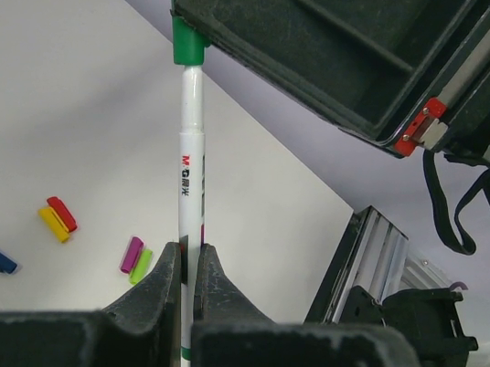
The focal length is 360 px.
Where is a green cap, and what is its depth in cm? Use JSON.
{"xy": [190, 44], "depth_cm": 11.9}
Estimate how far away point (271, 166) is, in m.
0.59
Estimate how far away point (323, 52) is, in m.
0.12
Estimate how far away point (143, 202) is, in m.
0.43
